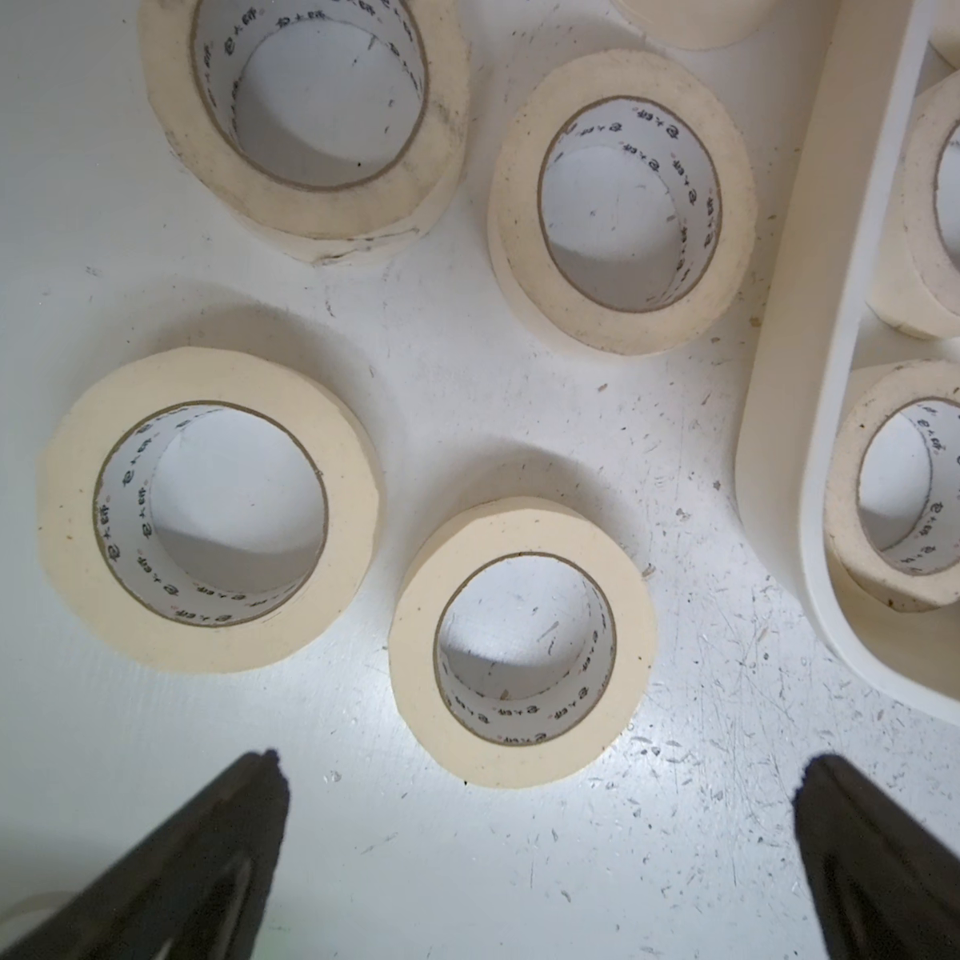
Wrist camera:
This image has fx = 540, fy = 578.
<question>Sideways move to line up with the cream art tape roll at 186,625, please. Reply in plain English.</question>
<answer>For the cream art tape roll at 186,625: 0.134m to the left.</answer>
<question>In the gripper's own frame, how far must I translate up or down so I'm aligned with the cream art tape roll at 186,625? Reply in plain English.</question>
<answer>The gripper's vertical error to the cream art tape roll at 186,625, expressed in its own frame, is 0.049m down.</answer>
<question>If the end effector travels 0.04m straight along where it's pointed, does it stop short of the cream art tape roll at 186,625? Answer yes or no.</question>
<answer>Yes</answer>
